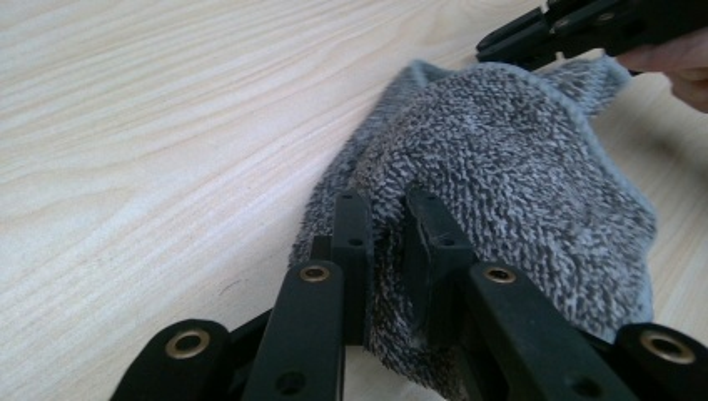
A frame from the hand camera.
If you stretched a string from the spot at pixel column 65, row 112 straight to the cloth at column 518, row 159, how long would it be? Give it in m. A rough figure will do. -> approximately 0.19 m
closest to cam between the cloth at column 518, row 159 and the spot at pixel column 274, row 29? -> the cloth at column 518, row 159
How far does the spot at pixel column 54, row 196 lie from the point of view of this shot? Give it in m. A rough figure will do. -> approximately 0.14 m
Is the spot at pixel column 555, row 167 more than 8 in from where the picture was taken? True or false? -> false
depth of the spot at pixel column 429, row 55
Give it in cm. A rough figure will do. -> approximately 24 cm
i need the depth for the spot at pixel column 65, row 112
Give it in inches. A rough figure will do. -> approximately 6 in
